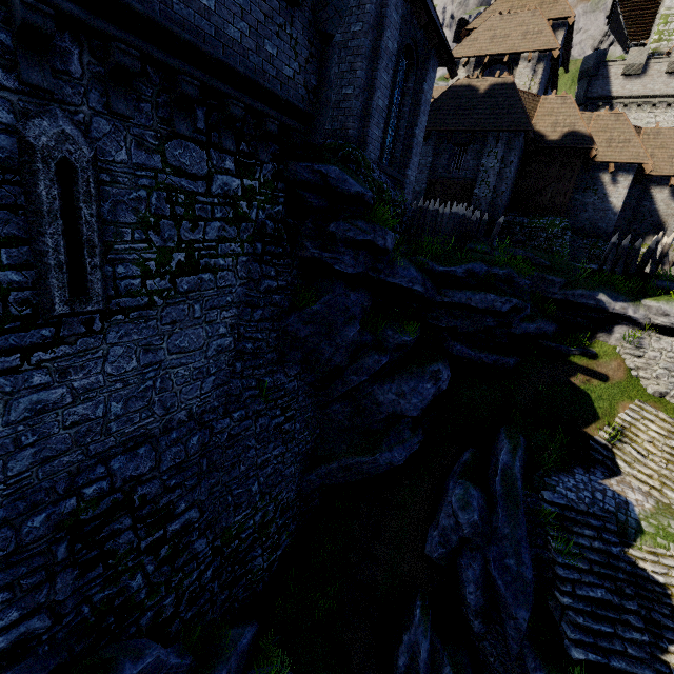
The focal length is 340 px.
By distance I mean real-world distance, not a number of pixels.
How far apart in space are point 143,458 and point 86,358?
8.01ft

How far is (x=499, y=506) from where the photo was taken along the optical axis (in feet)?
34.2

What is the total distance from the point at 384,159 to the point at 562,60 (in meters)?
27.0

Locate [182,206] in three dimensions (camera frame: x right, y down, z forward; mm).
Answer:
(-2904, -2448, 6344)

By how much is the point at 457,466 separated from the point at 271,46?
42.9ft

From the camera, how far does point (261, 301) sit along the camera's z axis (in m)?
8.70

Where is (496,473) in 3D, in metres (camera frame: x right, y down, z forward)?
(5.20, 4.44, 10.98)

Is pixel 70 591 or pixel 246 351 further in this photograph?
pixel 246 351

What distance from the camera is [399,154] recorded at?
13070mm

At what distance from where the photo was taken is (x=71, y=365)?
18.1 ft

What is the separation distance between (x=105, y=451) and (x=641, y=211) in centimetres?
3130

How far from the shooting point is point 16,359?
4.87 meters

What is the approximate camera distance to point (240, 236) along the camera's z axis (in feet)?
25.3

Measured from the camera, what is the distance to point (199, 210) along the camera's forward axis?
21.8ft

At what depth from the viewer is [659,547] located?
10156 millimetres

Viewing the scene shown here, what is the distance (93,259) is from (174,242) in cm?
150

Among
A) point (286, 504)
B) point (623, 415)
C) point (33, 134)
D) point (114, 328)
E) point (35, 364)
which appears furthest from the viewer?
point (623, 415)

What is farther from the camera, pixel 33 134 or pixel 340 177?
pixel 340 177

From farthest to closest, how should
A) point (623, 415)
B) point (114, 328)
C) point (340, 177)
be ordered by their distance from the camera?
point (623, 415)
point (340, 177)
point (114, 328)

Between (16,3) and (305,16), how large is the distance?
527 cm

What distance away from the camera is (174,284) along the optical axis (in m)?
6.66

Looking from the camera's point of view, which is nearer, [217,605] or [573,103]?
[217,605]

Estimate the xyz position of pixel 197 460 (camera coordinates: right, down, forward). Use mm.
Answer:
(-3335, 2958, 8055)
